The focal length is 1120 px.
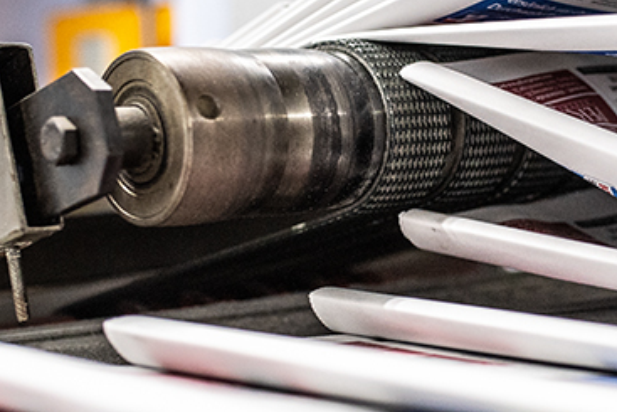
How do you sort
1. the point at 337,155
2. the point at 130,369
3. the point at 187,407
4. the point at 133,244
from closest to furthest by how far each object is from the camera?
the point at 187,407 → the point at 130,369 → the point at 337,155 → the point at 133,244

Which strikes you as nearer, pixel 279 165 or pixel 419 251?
pixel 279 165

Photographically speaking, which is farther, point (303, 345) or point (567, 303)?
point (567, 303)

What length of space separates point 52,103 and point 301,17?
20 centimetres

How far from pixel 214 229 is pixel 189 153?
0.21 meters

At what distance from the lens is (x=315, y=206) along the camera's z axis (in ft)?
1.46

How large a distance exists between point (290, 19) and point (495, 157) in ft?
0.42

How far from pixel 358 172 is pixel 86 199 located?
0.12 meters

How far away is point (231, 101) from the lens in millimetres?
390

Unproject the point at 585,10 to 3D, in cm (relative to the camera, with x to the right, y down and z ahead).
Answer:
(13, -9, 51)

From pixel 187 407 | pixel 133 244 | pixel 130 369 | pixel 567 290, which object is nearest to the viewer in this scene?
pixel 187 407

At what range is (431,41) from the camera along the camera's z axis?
456mm

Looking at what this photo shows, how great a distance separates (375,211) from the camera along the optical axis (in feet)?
1.54

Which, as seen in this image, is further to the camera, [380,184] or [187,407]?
[380,184]

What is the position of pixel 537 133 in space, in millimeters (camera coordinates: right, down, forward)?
(89, -28, 431)

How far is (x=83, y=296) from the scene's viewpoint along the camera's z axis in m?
0.55

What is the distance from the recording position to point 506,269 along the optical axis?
57cm

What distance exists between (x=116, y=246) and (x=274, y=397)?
1.07ft

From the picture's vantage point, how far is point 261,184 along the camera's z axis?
16.0 inches

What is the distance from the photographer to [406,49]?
0.48 m

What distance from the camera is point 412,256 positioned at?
564 mm

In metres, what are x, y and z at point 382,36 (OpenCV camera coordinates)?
(0.03, -0.07, 0.47)
